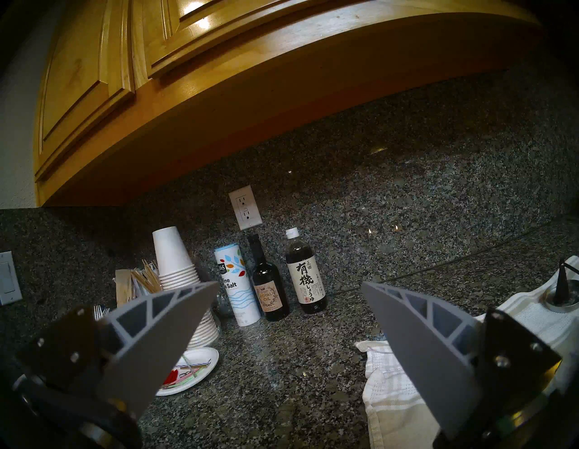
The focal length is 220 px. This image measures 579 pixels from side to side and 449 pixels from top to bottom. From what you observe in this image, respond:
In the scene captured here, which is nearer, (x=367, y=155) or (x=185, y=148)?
(x=185, y=148)

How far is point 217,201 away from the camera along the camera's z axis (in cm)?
62.3

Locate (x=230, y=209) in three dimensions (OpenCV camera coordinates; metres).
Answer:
(-0.164, -0.046, 0.618)

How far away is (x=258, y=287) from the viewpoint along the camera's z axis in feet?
1.735

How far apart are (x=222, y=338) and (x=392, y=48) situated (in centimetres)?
69.8

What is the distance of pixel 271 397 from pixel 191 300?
11.01 inches

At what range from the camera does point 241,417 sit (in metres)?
0.248

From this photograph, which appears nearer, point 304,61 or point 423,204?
point 304,61

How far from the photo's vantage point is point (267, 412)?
0.817 ft

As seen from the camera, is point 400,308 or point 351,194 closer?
point 400,308

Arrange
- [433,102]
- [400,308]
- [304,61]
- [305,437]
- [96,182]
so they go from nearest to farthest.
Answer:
[400,308] → [305,437] → [304,61] → [96,182] → [433,102]

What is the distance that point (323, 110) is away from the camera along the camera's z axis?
52.4 cm

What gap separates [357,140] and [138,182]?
24.30 inches

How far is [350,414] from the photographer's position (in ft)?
0.698

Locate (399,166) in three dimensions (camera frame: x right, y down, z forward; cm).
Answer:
(27.6, -14.6, 52.8)

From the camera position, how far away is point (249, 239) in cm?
55.0

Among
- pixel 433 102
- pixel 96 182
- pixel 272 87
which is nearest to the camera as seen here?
pixel 272 87

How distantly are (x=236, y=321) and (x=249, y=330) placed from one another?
0.096 meters

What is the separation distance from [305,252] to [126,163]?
0.455m

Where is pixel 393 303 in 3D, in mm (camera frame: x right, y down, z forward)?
(42, 31, 84)

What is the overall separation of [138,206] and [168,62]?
52.8 cm

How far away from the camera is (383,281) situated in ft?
1.824

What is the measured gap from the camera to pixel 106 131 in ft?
1.166
